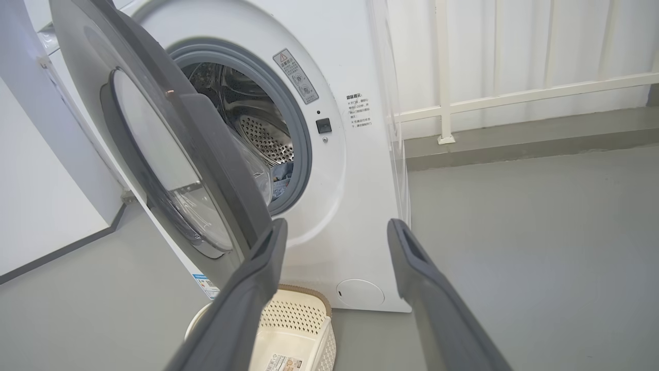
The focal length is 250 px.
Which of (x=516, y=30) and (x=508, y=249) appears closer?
(x=508, y=249)

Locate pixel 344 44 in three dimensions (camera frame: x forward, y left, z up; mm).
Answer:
(303, -19, 172)

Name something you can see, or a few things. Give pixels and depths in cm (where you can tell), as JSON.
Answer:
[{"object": "white railing", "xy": [515, 95], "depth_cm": 95.9}, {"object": "white wall panel", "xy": [40, 196]}, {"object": "white washing machine", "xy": [349, 205], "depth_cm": 41.7}, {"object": "cream basket", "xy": [293, 330], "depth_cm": 56.3}]

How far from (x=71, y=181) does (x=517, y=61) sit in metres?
2.134

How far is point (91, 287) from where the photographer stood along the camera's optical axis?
0.960 meters

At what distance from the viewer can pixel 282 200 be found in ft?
1.556

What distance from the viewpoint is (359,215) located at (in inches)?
16.58

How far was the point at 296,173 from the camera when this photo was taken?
1.413 ft

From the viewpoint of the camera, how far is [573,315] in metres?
0.446

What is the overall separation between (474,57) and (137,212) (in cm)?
197.5

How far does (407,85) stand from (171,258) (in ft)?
3.918

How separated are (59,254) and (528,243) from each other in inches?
81.97

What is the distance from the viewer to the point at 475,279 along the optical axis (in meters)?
0.578

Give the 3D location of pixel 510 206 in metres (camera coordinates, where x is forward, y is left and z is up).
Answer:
(0.771, -0.566, -0.064)

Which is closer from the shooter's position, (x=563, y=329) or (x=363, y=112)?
(x=363, y=112)

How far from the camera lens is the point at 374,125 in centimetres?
34.2

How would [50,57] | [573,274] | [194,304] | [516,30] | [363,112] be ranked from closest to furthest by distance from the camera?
[363,112] < [50,57] < [573,274] < [194,304] < [516,30]

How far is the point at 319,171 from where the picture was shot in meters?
0.418
